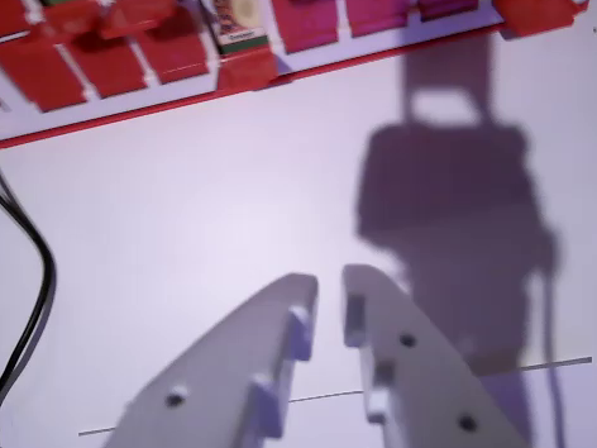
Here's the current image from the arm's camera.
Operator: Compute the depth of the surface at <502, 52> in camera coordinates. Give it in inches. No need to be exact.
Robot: 9 in.
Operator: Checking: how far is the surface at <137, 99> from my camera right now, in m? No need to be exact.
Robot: 0.21 m.
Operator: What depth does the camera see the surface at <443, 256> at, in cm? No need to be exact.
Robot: 23 cm.
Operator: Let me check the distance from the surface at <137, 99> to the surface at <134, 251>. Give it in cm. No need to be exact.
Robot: 8 cm.
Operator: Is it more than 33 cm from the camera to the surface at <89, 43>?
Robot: No.
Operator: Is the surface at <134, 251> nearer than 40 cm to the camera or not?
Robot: Yes.
